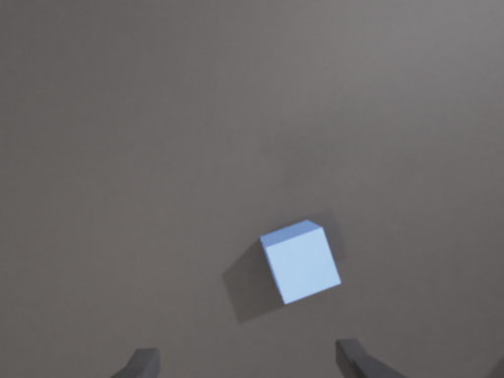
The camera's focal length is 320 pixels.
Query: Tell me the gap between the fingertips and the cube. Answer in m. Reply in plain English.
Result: About 0.143 m straight-line.
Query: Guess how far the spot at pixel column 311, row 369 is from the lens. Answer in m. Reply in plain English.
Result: The depth is 0.286 m.
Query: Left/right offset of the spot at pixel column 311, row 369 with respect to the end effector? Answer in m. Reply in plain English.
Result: Estimate: 0.059 m to the right.
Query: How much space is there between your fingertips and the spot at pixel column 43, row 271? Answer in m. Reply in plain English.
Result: The spot at pixel column 43, row 271 is 0.240 m away.
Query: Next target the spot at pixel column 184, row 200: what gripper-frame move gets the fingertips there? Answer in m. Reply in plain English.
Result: It's 0.051 m to the left, 0.038 m up and 0.176 m forward.
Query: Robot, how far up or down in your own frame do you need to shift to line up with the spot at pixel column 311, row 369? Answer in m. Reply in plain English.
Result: Should be 0.113 m down.
